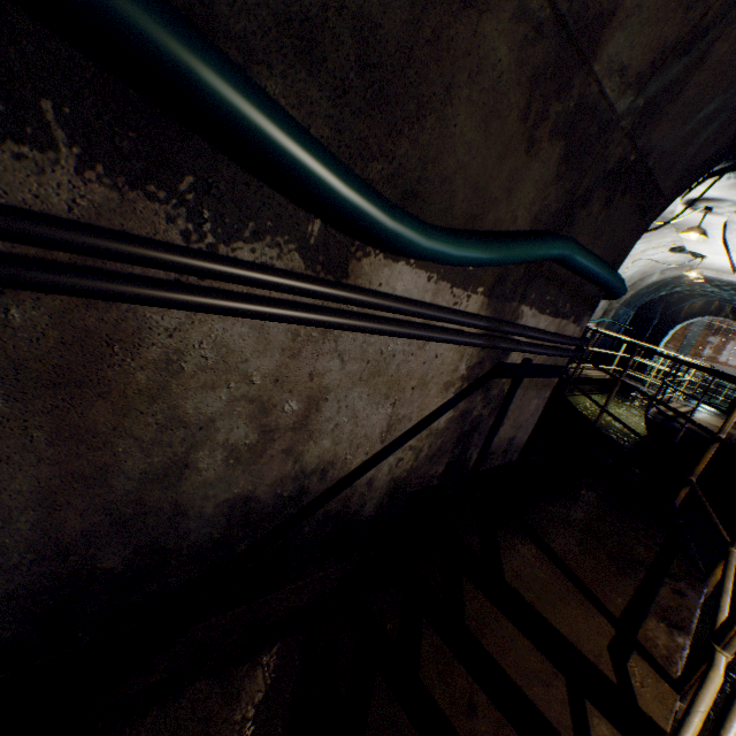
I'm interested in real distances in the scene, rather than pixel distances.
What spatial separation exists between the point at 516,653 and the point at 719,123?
10.3 feet

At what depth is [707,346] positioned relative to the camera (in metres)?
27.0

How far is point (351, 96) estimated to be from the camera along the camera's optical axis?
1036 millimetres

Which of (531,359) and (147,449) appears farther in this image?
(531,359)

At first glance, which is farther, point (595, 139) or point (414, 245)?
point (595, 139)

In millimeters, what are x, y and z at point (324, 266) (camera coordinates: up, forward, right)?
(344, 1244, -146)

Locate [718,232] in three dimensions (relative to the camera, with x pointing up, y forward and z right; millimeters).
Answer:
(2735, 7449, 7088)

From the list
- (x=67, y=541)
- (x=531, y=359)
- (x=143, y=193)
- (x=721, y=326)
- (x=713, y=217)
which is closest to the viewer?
(x=143, y=193)

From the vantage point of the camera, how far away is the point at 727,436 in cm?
780

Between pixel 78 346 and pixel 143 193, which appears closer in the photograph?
pixel 143 193

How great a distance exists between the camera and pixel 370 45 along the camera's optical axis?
3.28ft

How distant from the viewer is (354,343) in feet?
4.88

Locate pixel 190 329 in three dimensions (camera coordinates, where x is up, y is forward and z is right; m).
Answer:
(0.11, 1.07, -0.52)

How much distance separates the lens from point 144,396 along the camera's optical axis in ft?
3.52

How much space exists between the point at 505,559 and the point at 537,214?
1816mm

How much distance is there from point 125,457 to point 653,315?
21261 millimetres

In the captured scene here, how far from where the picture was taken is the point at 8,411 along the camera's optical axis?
893 millimetres

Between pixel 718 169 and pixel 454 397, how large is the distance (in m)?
6.23

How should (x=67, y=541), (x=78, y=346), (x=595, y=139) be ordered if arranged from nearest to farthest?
(x=78, y=346) → (x=67, y=541) → (x=595, y=139)

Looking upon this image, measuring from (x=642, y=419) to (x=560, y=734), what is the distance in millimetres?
13201

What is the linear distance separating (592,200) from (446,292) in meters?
1.13

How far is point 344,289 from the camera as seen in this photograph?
1.24 meters

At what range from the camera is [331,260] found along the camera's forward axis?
49.3 inches
